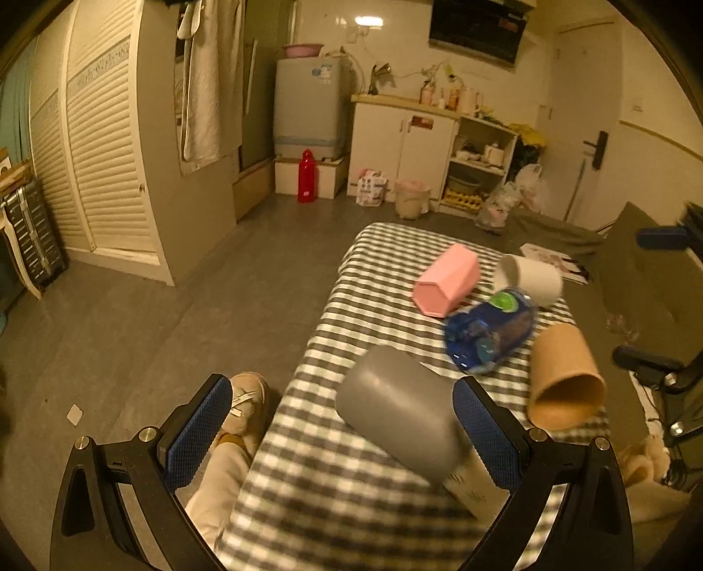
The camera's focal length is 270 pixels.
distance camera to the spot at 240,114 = 3.7 feet.
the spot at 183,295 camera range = 3.4 feet.
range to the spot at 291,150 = 5.6 feet.
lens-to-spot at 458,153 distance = 5.5 feet.
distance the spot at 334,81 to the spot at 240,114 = 2.2 feet.
